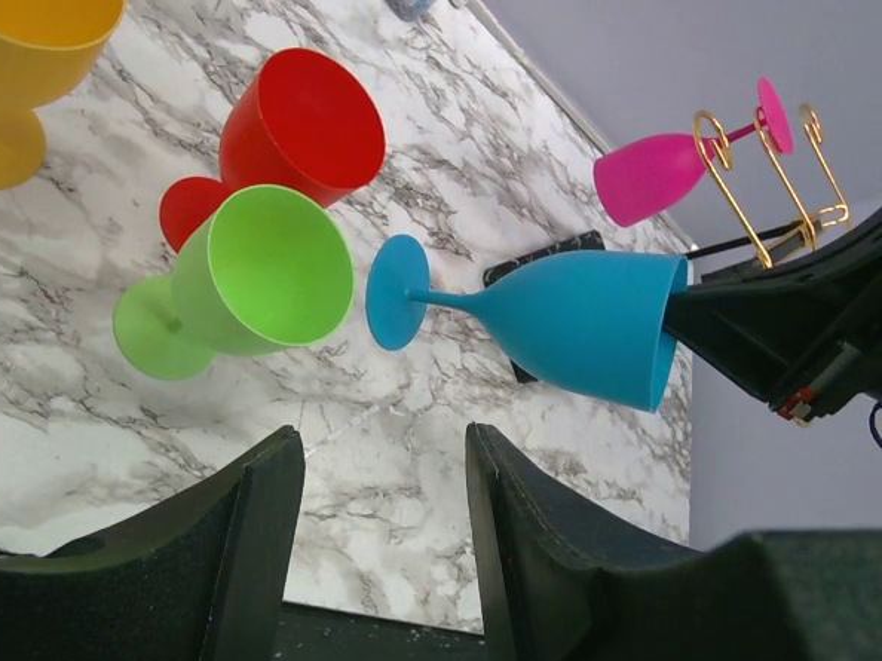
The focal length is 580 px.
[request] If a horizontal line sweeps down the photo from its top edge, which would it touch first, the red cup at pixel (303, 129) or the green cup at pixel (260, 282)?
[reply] The red cup.
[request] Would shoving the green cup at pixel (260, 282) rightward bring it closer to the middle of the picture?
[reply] Yes.
